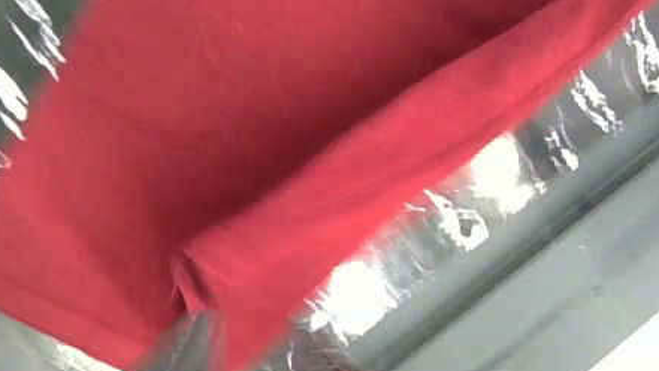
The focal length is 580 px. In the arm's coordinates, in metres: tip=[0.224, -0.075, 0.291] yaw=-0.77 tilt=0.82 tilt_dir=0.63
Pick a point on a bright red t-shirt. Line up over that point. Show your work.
Bright red t-shirt: at (293, 59)
Where the gripper would land: (182, 259)
Gap right in the picture ≈ 0.079 m
Gap up in the picture ≈ 0.147 m
Picture right, in the arm's axes = (cos(yaw), sin(yaw)) = (cos(-0.77), sin(-0.77)) = (0.718, -0.696)
Picture up, in the arm's axes = (-sin(yaw), cos(yaw)) = (0.696, 0.718)
Move = gap right · picture right + gap up · picture up = 0.079 · (0.718, -0.696) + 0.147 · (0.696, 0.718) = (0.159, 0.051) m
New position = tip + move = (0.224, -0.075) + (0.159, 0.051) = (0.383, -0.024) m
Distance to move = √(0.159² + 0.051²) = 0.167 m
Lined up before moving (within 0.02 m)? 0.167 ≥ 0.02, so no
